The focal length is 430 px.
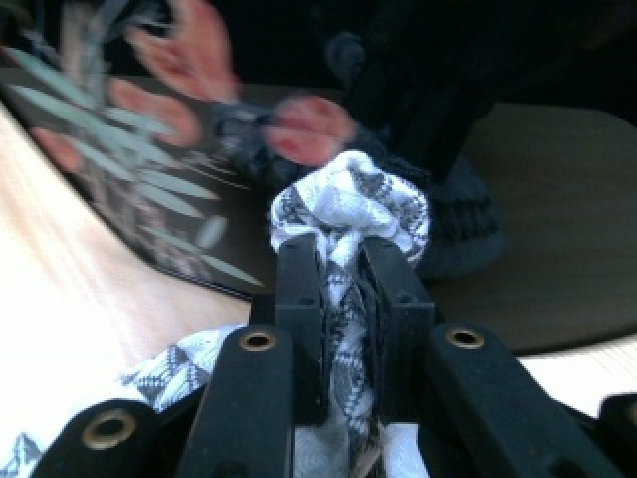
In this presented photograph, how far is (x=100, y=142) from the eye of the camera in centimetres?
11.1

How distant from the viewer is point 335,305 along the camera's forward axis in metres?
0.090

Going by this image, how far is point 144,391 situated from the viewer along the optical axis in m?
0.078

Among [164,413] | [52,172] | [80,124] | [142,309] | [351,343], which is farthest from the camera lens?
[52,172]

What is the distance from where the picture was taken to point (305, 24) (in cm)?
7.5

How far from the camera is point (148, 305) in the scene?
0.146m

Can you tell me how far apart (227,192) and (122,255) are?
6.9 centimetres

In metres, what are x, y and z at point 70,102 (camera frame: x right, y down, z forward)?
(-0.062, -0.034, 0.104)

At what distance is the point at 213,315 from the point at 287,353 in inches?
3.53

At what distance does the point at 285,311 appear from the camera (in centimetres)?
7.3

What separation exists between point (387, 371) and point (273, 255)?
4.2 centimetres

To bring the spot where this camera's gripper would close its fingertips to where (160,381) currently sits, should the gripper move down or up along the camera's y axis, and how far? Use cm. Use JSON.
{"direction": "down", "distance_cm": 2.0}

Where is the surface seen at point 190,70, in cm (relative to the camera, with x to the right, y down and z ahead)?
(-2.6, -3.4, 8.6)

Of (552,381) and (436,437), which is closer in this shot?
(436,437)

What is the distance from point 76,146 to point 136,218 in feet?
0.086

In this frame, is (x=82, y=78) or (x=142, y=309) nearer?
(x=82, y=78)

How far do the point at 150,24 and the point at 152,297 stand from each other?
9.4 cm

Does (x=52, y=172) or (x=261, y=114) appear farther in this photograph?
(x=52, y=172)

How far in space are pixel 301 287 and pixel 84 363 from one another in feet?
0.316

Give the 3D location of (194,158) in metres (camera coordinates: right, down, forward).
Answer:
(-0.030, -0.019, 0.103)

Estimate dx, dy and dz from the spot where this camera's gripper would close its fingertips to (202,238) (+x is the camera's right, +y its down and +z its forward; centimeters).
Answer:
(-3.8, -0.7, 1.3)

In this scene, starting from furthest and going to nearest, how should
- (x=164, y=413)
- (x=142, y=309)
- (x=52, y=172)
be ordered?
(x=52, y=172)
(x=142, y=309)
(x=164, y=413)

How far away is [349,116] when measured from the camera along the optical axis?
0.086 m

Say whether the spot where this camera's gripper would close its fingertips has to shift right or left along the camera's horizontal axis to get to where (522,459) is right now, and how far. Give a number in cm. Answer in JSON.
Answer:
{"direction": "right", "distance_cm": 1.8}

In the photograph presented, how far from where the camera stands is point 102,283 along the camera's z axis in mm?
148

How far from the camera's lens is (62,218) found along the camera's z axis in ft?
0.515

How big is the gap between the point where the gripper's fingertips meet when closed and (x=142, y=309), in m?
0.074
